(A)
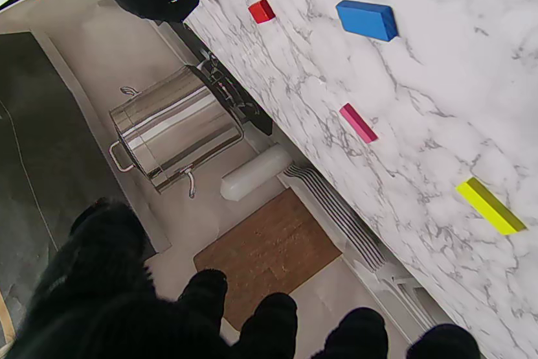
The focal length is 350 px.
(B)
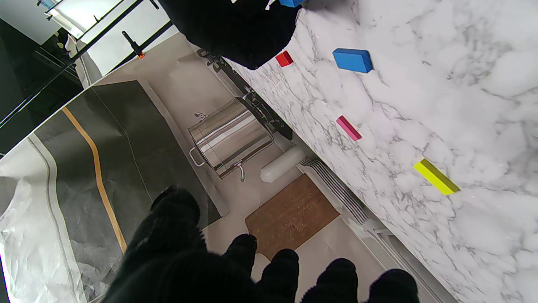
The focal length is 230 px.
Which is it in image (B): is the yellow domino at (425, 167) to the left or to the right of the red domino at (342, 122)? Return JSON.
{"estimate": "right"}

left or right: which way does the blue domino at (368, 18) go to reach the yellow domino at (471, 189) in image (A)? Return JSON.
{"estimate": "right"}

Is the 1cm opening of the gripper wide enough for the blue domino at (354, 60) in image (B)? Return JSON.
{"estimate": false}

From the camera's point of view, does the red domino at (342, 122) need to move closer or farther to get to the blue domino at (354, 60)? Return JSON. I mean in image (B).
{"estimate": "closer"}

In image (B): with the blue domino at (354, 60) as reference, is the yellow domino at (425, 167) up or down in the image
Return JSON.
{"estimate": "down"}

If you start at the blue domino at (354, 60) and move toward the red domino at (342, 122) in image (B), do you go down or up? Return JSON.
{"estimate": "down"}

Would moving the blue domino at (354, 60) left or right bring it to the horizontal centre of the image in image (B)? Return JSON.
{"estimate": "left"}

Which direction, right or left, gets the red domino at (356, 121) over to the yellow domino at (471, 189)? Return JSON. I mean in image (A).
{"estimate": "right"}

